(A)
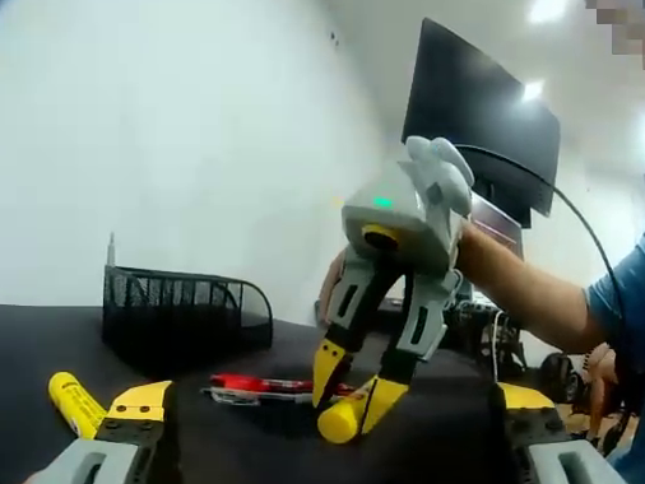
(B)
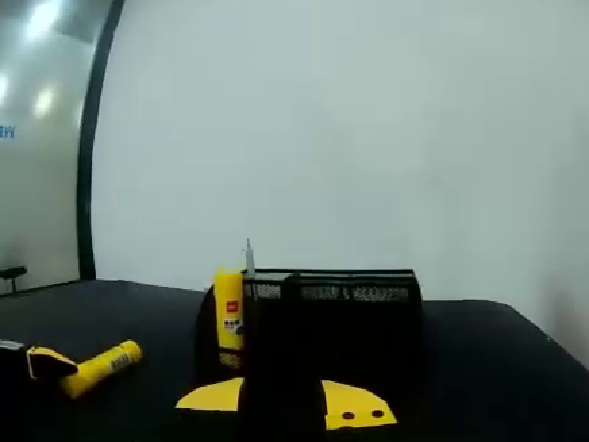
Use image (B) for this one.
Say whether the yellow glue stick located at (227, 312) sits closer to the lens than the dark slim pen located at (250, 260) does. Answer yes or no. Yes.
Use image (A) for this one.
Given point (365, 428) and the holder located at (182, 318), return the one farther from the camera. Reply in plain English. Probably the holder located at (182, 318).
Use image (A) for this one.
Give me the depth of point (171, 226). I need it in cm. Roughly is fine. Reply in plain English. Maybe 59 centimetres.
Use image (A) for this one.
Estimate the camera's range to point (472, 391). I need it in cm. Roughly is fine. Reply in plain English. 25 centimetres or so.
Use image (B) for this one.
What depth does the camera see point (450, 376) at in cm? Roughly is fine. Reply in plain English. Estimated at 23 centimetres.
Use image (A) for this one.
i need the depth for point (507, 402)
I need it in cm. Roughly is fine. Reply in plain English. 7 centimetres or so.
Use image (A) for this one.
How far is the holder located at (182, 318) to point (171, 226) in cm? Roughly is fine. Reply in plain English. Straight line: 36 centimetres.
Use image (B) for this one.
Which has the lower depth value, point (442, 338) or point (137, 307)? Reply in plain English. Point (442, 338), by the look of it.
